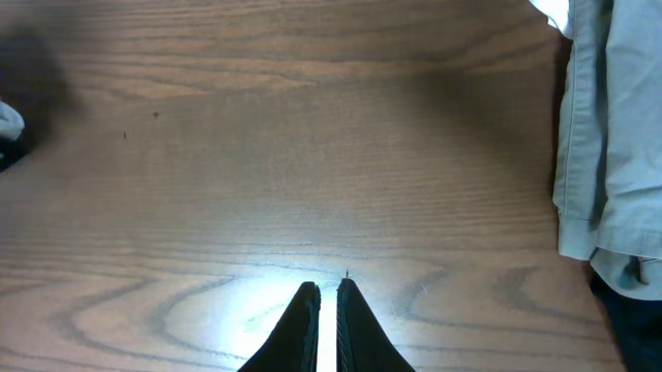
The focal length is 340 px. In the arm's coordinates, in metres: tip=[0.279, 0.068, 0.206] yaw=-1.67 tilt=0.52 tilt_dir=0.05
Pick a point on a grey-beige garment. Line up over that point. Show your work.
Grey-beige garment: pixel (607, 186)
Going straight down, the gripper lands at: (348, 241)
Offset right in the image ≈ 0.198 m
Offset up in the image ≈ 0.048 m
Image right, in the arm's axes = (cos(yaw), sin(yaw)) = (cos(-1.67), sin(-1.67)) = (-0.099, -0.995)
Image up, in the arm's axes = (-sin(yaw), cos(yaw)) = (0.995, -0.099)
Move = offset right * image right + offset up * image up = 0.198 * (-0.099, -0.995) + 0.048 * (0.995, -0.099) = (0.028, -0.202) m
New position = tip + move = (0.279, 0.068) + (0.028, -0.202) = (0.307, -0.134) m
Length of the move = sqrt(0.028^2 + (-0.202)^2) = 0.204 m
Lined up to begin with (within 0.02 m)? 0.204 >= 0.02, so no
